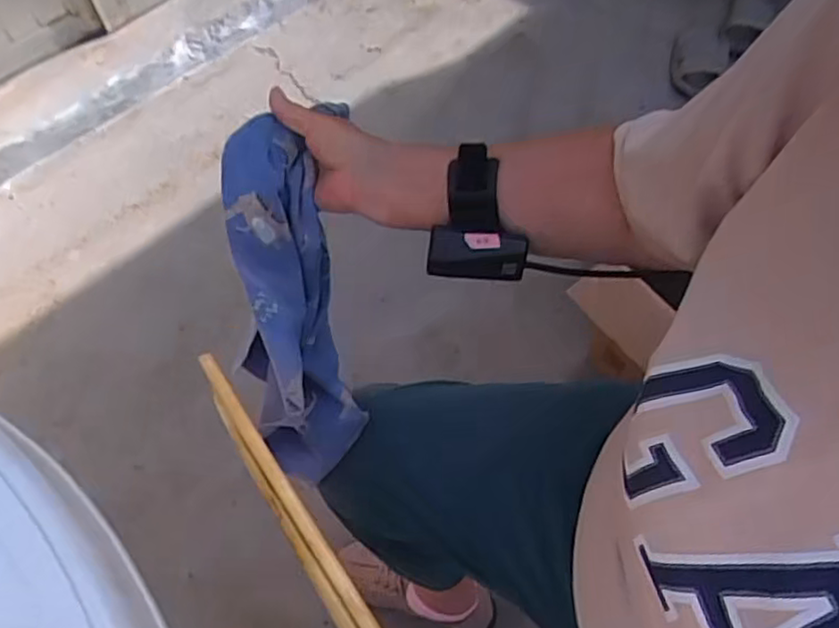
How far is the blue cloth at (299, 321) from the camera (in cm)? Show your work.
Endpoints: (248, 119), (323, 479)
Real size ≈ 31.1 cm
Apparent size = √((323 − 248)² + (479 − 119)²) = 368 px
Focal length ≈ 670 px
Depth = focal length × real size ÷ apparent size = 670 × 31.1 ÷ 368 = 56.6 cm
